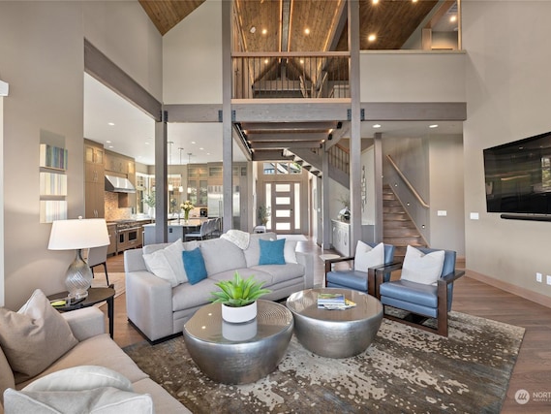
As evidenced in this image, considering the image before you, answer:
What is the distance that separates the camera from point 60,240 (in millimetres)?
2287

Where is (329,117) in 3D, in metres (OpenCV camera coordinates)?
(0.98, -1.61, 5.05)

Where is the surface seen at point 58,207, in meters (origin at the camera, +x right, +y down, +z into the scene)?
(-2.09, 0.01, 2.70)

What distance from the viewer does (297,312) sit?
2.41 m

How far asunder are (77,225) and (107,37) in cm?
260

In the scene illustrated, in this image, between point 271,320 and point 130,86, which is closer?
point 271,320

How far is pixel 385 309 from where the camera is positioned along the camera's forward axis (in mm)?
3459

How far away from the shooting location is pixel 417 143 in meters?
6.68

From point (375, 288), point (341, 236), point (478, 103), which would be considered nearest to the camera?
point (375, 288)

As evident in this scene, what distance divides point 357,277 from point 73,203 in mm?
3279

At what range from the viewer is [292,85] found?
30.9 ft

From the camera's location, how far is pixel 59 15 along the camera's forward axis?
8.94ft

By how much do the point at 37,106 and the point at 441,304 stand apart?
13.6 ft

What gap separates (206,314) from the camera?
237 centimetres

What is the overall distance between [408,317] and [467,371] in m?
1.01

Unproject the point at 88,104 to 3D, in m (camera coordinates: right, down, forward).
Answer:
(-2.92, -1.60, 4.39)

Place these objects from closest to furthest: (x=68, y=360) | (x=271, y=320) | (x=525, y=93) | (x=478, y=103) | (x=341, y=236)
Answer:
1. (x=68, y=360)
2. (x=271, y=320)
3. (x=525, y=93)
4. (x=478, y=103)
5. (x=341, y=236)

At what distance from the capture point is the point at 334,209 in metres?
8.78

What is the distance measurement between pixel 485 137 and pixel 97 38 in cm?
570

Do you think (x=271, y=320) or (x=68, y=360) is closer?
(x=68, y=360)

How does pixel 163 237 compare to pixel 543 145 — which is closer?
pixel 543 145

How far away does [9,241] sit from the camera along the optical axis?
7.43ft

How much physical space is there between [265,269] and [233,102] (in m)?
3.08
